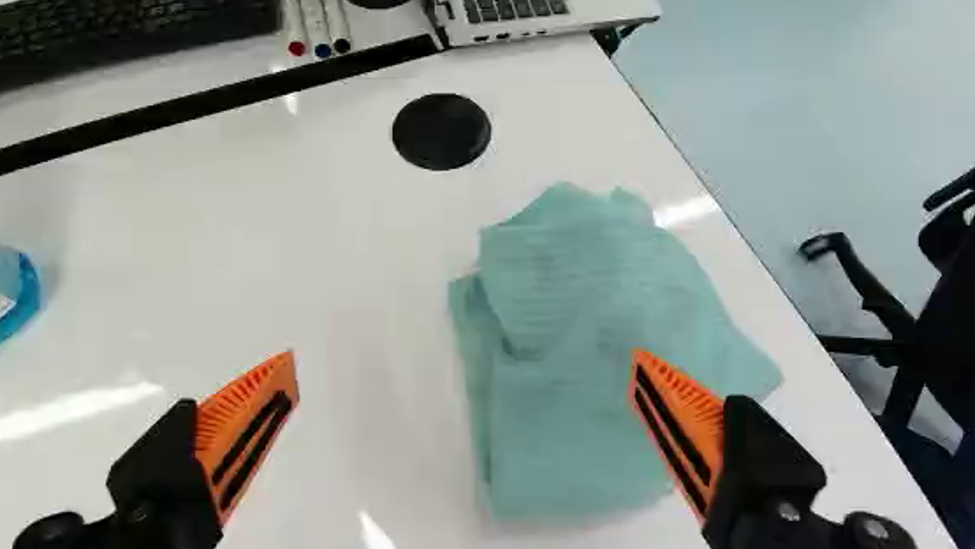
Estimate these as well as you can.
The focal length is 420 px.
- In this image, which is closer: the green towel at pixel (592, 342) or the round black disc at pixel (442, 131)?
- the green towel
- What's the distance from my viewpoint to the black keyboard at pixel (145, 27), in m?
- 0.401 meters
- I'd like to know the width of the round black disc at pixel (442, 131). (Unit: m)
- 0.089 meters
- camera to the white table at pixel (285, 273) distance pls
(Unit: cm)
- 32.3 centimeters
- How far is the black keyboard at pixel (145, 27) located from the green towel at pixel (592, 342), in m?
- 0.496 meters
